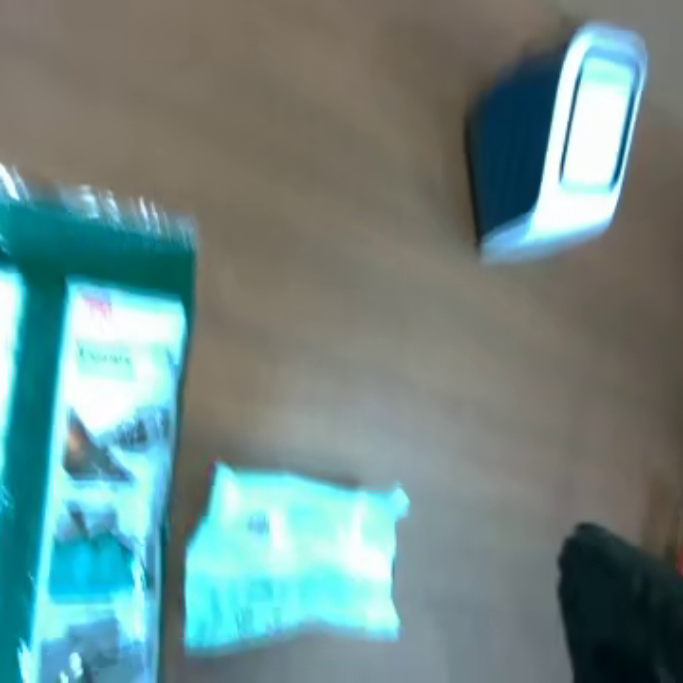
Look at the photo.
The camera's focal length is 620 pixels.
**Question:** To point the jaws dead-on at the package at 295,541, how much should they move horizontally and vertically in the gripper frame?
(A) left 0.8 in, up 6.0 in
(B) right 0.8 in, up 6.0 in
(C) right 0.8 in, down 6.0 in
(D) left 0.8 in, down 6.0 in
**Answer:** C

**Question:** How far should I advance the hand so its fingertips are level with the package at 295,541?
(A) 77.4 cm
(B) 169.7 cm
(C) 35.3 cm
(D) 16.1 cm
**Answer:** D

